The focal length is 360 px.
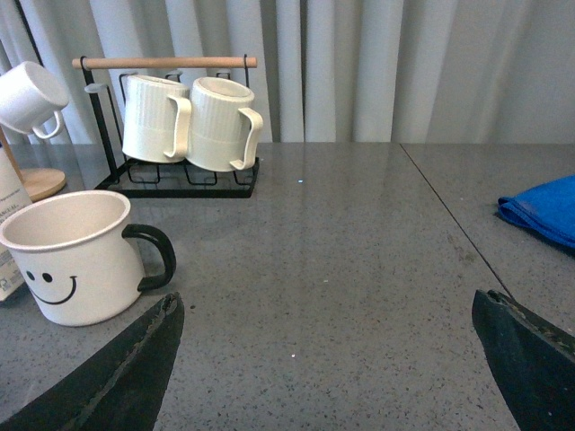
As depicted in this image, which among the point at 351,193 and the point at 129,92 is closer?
the point at 129,92

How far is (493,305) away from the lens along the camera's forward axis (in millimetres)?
89

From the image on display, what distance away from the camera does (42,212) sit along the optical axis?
1.016 feet

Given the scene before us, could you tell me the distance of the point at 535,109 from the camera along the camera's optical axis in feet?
2.317

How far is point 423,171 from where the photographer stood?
586mm

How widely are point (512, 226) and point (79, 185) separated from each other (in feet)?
2.032

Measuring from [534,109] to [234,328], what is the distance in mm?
741

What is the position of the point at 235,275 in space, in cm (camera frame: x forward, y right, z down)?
(35.9, -5.2, 5.5)

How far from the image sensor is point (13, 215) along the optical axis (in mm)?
289

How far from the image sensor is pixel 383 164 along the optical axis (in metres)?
0.617

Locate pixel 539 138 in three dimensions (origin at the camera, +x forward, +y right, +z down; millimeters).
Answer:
(730, 518, -167)

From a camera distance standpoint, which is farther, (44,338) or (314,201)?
(314,201)

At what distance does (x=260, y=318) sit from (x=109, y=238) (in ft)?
0.453

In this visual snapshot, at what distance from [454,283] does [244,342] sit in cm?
20.7

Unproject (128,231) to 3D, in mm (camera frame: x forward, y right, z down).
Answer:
(291, -130, 9)

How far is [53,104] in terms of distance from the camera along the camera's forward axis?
472mm

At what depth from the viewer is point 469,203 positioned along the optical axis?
0.489 metres

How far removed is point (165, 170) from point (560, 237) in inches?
21.77

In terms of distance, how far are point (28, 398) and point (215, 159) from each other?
303mm

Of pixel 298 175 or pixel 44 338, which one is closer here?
pixel 44 338

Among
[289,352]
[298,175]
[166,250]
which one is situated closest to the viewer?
[289,352]

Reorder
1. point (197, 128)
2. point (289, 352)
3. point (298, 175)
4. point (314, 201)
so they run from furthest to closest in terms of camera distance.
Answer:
point (298, 175) > point (314, 201) > point (197, 128) > point (289, 352)

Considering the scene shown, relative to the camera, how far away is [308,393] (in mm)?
246
